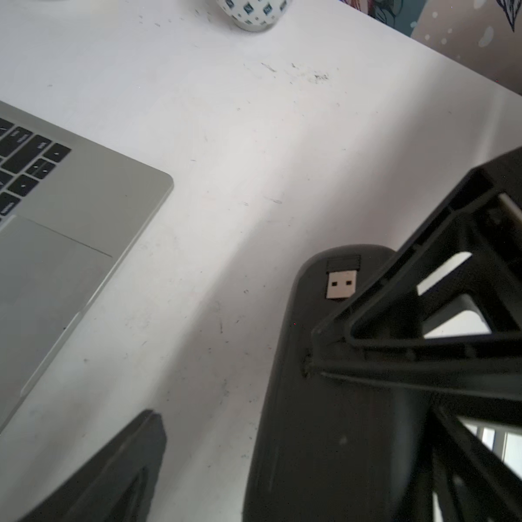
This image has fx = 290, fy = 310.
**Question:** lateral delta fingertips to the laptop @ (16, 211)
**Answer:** Left: 0.22 meters.

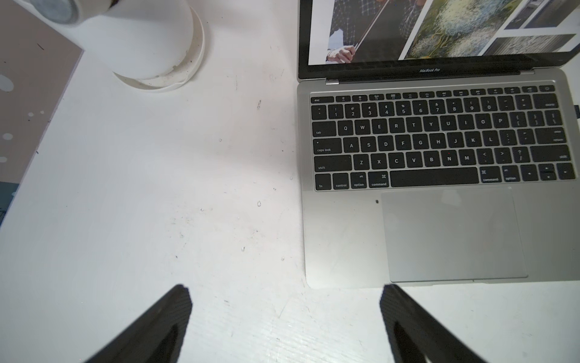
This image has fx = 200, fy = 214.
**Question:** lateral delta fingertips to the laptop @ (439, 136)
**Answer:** Right: 0.17 meters.

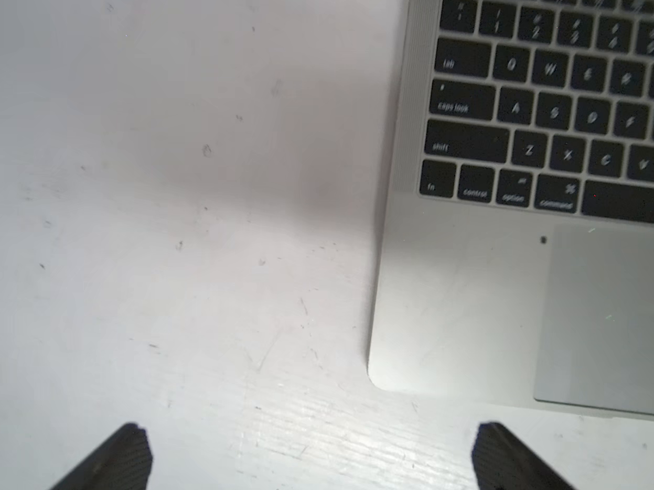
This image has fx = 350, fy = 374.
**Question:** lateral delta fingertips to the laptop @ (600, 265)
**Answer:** Right: 0.15 meters.

